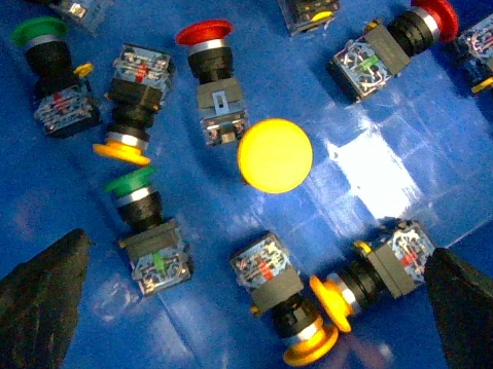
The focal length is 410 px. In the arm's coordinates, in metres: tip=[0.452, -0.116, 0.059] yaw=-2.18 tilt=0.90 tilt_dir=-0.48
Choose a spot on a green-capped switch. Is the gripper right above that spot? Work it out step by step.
Green-capped switch: at (137, 206)
Spot straight below the gripper: (267, 287)
Error right in the picture ≈ -0.080 m
Error up in the picture ≈ 0.048 m
Picture right, in the arm's axes = (cos(yaw), sin(yaw)) = (cos(-2.18), sin(-2.18)) = (-0.572, -0.820)
Picture up, in the arm's axes = (-sin(yaw), cos(yaw)) = (0.820, -0.572)
Move = error right × picture right + error up × picture up = -0.080 × (-0.572, -0.820) + 0.048 × (0.820, -0.572) = (0.085, 0.038) m
Target = tip + move = (0.452, -0.116) + (0.085, 0.038) = (0.537, -0.078) m
Distance to move = √(0.085² + 0.038²) = 0.093 m
Lined up (within 0.02 m)? 0.093 ≥ 0.02, so no
